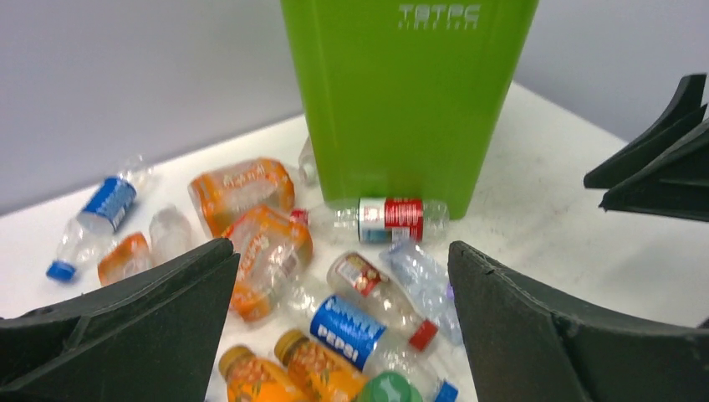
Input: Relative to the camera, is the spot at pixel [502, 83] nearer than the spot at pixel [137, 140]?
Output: Yes.
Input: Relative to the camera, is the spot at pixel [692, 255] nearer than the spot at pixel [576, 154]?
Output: Yes.
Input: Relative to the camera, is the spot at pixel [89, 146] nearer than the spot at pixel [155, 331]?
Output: No.
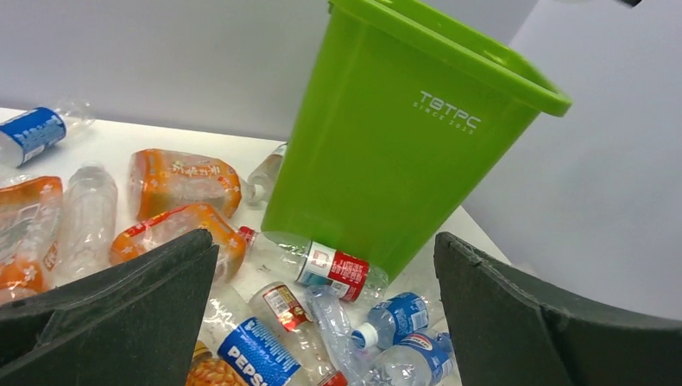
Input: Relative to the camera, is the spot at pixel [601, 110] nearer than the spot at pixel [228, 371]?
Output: No.
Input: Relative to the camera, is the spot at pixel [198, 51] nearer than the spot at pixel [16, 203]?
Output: No.
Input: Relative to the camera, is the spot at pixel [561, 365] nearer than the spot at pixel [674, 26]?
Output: Yes.
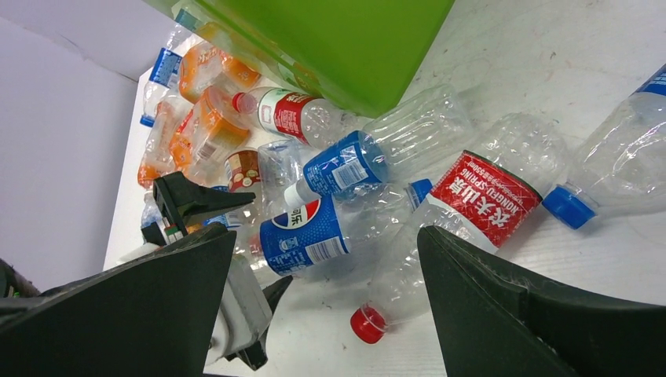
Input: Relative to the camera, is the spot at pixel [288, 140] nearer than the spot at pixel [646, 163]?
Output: No.
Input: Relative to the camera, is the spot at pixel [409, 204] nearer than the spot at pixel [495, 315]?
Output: No.
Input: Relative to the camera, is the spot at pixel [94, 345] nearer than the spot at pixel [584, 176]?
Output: Yes.
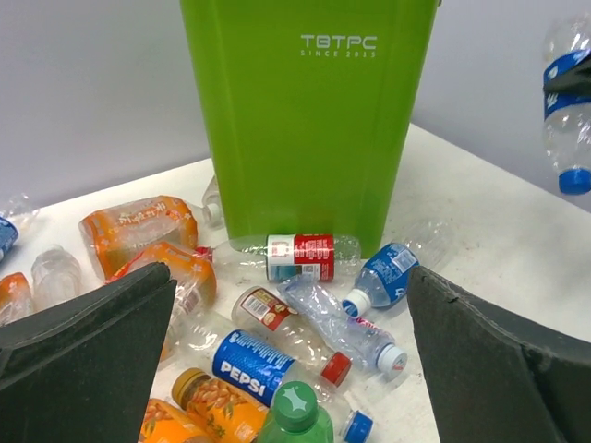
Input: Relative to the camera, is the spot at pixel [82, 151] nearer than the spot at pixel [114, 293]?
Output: No.
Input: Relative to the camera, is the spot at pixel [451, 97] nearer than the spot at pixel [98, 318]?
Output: No.
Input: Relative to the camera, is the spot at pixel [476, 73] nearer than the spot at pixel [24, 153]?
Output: No.
